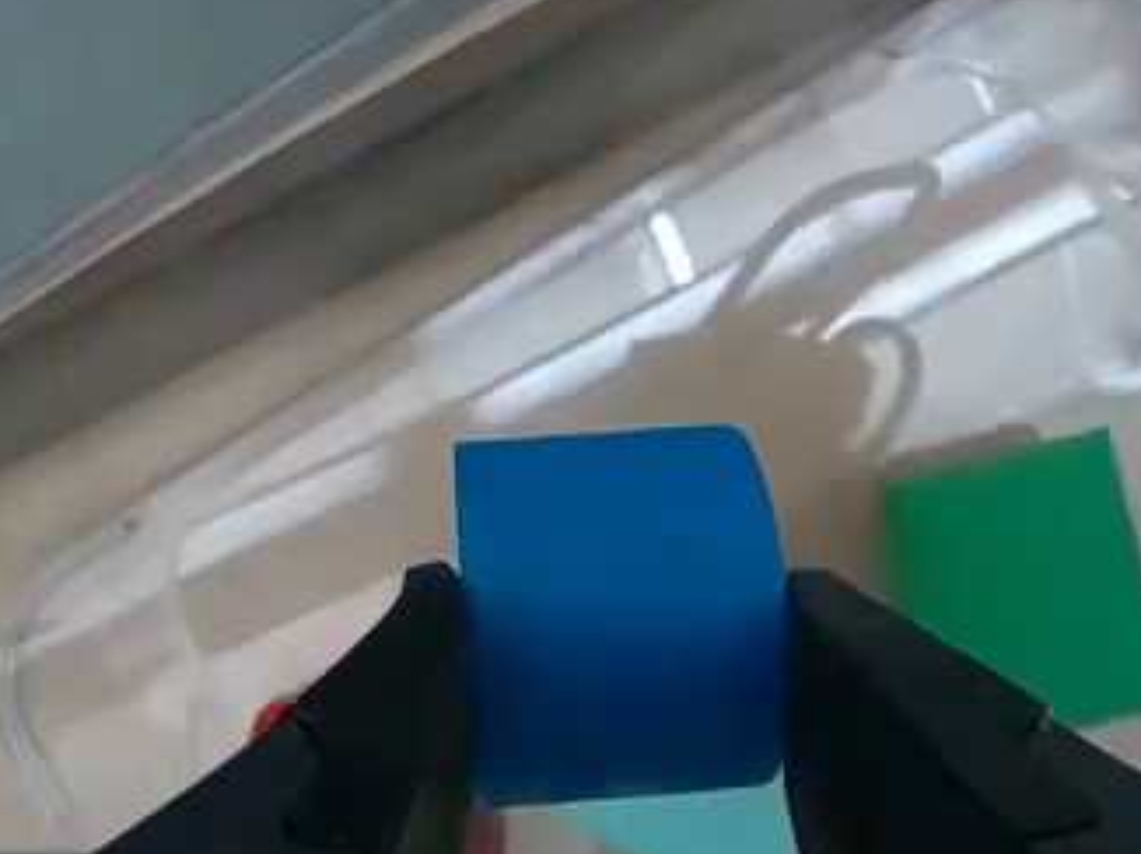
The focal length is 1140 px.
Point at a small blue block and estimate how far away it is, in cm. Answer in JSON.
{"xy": [617, 610], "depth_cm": 9.7}
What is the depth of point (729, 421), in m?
0.179
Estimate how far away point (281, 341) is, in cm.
19.0
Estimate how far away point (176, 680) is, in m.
0.196
